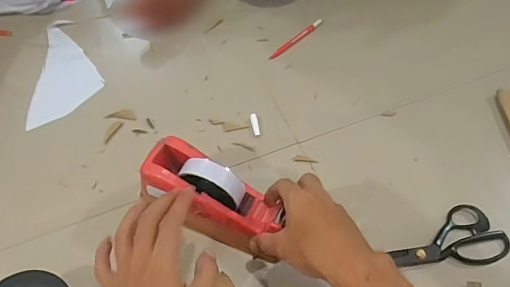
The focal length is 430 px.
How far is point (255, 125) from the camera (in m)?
0.64
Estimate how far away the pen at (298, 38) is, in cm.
75.0
